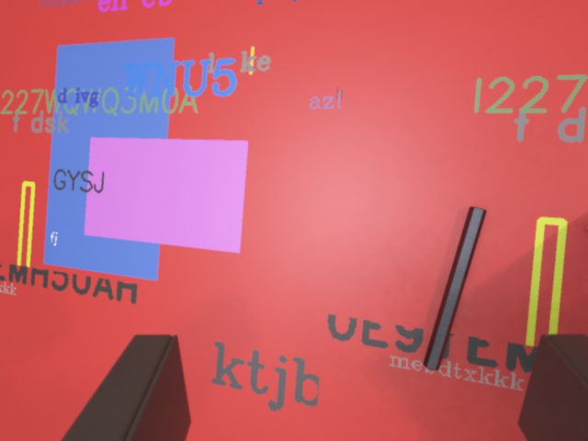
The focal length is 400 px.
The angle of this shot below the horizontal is 72 deg.
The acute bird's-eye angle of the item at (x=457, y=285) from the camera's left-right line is 75 deg.
